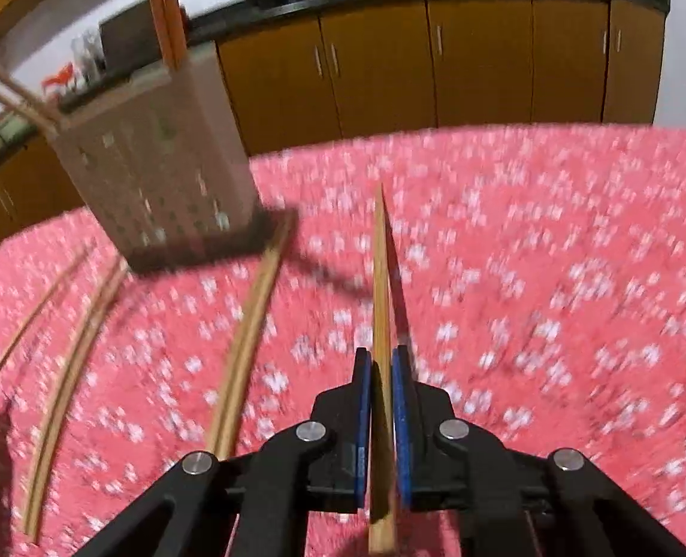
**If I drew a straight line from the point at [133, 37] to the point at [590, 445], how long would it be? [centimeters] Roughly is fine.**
220 centimeters.

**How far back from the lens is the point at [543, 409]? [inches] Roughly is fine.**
6 inches.

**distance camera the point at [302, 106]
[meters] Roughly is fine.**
1.28 meters.

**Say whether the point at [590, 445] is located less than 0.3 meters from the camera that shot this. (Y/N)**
Y.

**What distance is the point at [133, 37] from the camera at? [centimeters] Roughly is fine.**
139 centimeters.

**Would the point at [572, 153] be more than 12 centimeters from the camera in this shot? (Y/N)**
Y.

